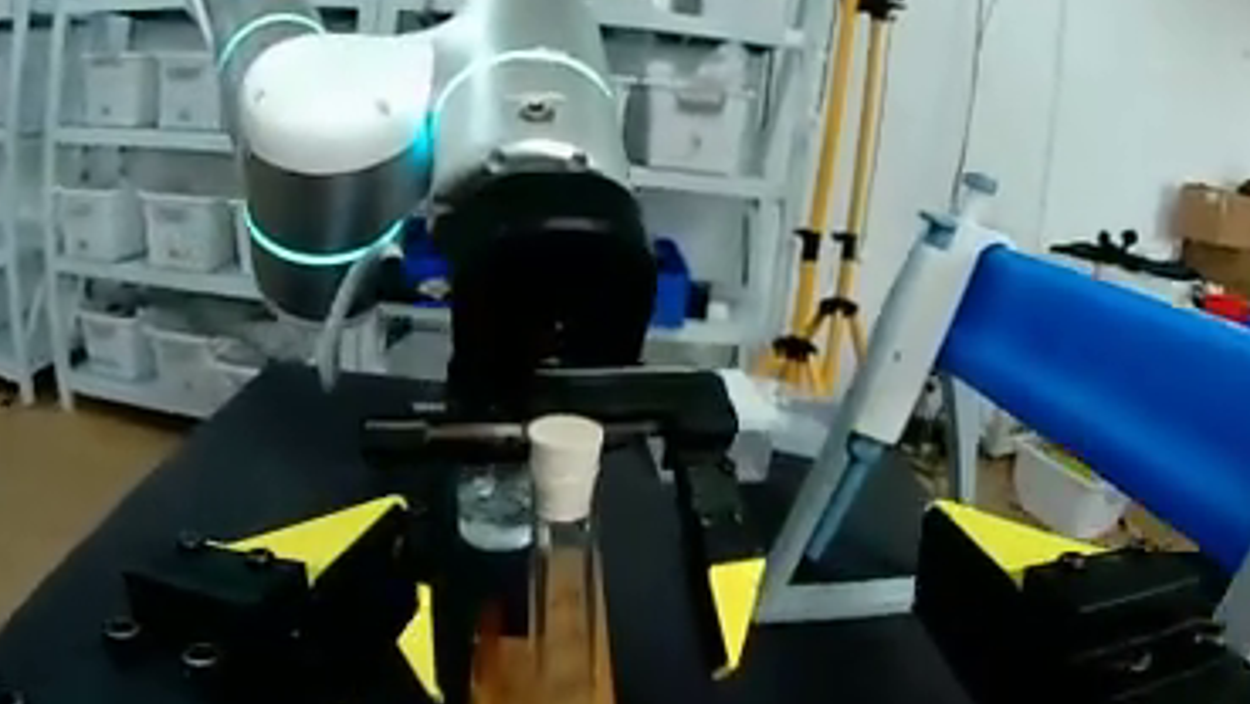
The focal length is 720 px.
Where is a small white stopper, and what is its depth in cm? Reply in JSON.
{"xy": [564, 441], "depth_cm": 19.6}
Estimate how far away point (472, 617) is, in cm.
39.8
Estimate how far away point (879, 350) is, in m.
0.345
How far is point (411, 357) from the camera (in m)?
2.083
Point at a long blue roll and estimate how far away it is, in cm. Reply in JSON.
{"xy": [1187, 407], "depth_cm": 18.9}
